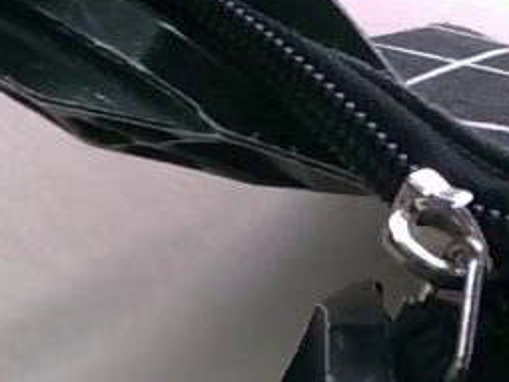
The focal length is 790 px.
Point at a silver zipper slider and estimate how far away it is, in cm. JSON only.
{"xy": [434, 235], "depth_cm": 7.4}
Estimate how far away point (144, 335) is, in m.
0.169
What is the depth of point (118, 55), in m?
0.090
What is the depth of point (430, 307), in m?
0.076
